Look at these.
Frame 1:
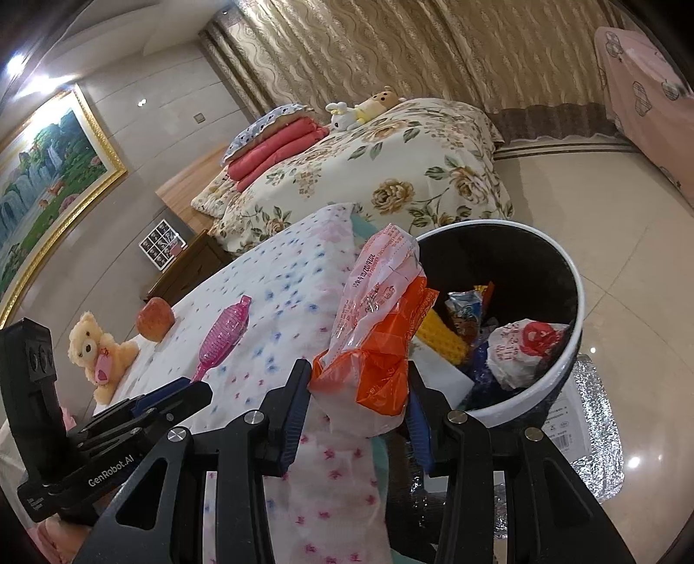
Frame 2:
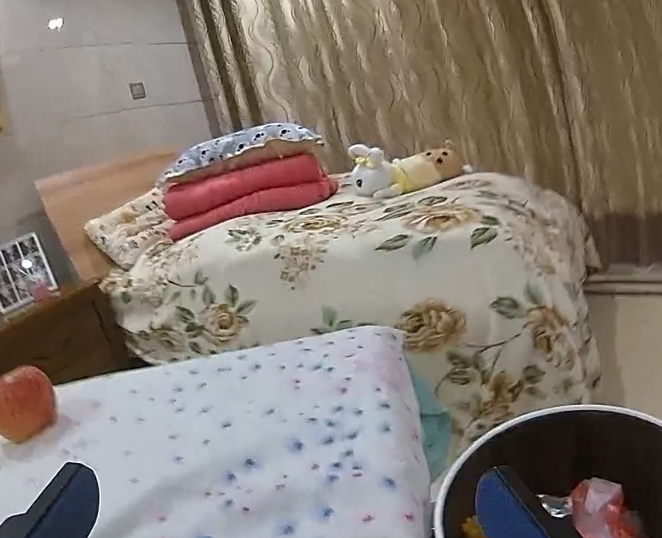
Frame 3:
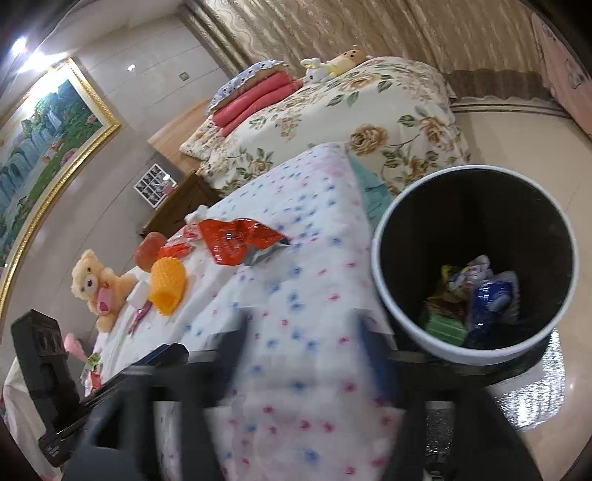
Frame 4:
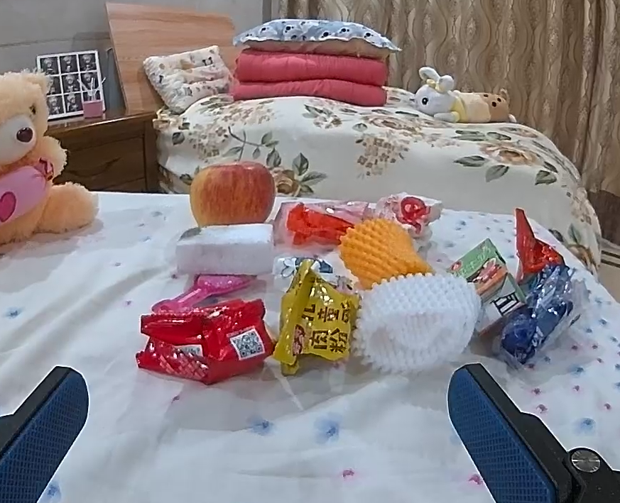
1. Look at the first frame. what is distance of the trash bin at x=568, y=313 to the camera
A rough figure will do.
15 centimetres
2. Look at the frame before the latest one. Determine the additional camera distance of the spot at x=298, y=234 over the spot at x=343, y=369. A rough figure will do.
11 centimetres
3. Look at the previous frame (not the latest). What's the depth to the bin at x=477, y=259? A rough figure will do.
23 centimetres
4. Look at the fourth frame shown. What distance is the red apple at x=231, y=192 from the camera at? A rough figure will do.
42 centimetres
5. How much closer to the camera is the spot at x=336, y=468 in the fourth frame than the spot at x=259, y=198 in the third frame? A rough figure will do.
15 centimetres
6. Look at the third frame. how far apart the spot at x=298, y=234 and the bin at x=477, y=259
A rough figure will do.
23 centimetres
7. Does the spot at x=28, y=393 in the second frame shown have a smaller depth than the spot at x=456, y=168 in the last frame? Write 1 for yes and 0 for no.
1
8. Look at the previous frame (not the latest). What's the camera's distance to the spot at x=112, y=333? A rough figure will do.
43 centimetres
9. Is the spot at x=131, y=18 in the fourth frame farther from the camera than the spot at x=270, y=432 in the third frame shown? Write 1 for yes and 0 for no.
1
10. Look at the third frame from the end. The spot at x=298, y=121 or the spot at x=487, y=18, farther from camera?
the spot at x=298, y=121
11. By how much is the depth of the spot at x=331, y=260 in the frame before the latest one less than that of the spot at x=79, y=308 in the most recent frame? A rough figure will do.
11 centimetres
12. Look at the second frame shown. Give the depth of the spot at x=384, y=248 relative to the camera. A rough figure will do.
100 centimetres
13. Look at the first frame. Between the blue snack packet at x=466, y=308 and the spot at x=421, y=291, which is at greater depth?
the blue snack packet at x=466, y=308
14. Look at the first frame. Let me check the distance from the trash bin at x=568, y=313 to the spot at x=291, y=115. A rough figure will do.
145 centimetres
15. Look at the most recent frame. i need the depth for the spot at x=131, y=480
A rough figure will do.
18 centimetres
